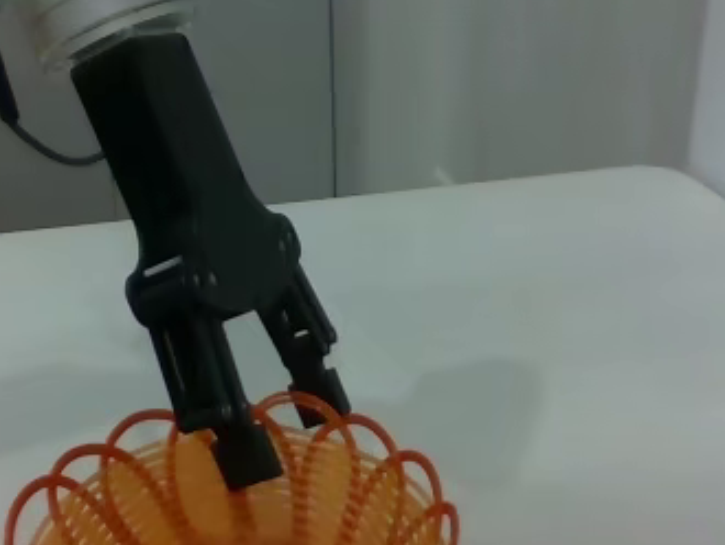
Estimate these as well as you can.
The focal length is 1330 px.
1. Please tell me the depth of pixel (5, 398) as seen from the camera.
578 millimetres.
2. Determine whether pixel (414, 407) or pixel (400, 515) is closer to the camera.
Pixel (400, 515).
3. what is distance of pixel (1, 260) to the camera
712 millimetres.
